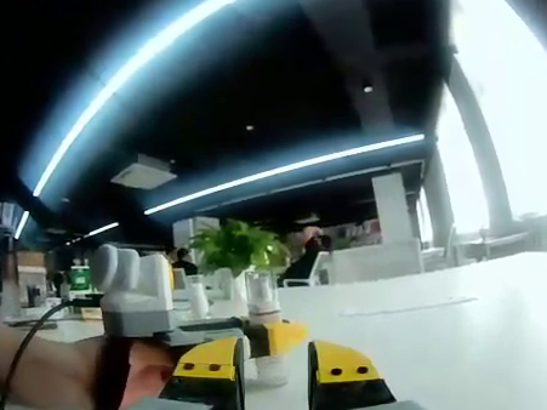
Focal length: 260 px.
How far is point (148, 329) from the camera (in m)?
0.169
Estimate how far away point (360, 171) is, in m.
4.771
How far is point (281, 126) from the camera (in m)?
3.200
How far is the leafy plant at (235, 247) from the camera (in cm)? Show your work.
Actual size ≈ 30.9 cm
Endpoints: (200, 255), (278, 238)
Size in pixels = sqrt((278 - 200)^2 + (255 - 238)^2) = 80 px
Distance from the camera = focal length * actual size / size in pixels = 260 * 30.9 / 80 = 100.4 cm
